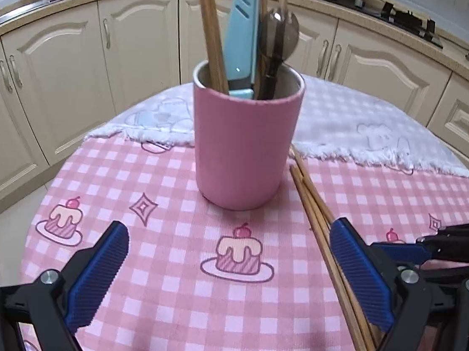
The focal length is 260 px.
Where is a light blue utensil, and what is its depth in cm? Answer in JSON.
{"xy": [241, 43], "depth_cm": 19.4}
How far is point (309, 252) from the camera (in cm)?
19.2
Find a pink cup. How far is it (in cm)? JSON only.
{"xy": [243, 138], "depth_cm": 16.7}
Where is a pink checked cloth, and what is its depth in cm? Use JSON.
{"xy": [178, 338], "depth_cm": 13.7}
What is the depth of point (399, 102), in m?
0.695
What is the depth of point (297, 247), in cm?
19.6
